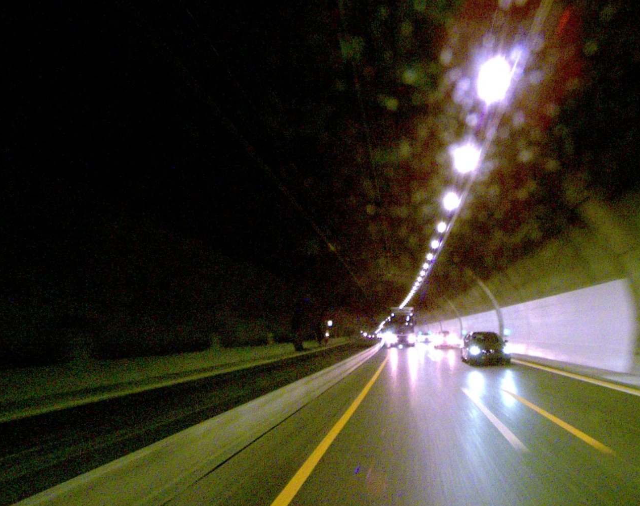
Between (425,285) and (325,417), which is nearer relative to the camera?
(325,417)

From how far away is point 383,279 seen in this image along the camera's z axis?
5761 centimetres

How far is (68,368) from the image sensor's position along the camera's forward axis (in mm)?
14417

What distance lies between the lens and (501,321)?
31547mm

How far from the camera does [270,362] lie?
27254 mm

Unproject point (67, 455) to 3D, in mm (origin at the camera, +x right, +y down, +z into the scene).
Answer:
(-3626, 3008, 7242)

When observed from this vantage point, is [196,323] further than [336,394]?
Yes

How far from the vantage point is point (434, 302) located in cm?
6448

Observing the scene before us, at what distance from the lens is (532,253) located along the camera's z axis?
19.1 metres

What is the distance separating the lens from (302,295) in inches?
1566

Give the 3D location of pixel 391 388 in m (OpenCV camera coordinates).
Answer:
(2.13, 3.89, 12.88)

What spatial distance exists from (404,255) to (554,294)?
19820mm

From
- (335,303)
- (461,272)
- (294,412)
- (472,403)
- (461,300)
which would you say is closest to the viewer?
(294,412)

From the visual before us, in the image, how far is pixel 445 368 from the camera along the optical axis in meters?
18.6

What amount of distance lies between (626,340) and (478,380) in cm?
495

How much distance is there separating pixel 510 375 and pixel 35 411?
44.1 feet

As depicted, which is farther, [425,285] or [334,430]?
[425,285]

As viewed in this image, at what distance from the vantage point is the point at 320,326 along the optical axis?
5467 centimetres

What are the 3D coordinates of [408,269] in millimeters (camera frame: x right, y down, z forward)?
(9384, 1583, 46821)

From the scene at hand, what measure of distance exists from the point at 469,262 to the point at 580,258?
14664mm

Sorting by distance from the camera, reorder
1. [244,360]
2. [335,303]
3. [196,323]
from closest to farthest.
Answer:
[196,323] < [244,360] < [335,303]

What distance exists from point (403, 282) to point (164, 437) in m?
54.4

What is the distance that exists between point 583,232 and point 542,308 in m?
8.94
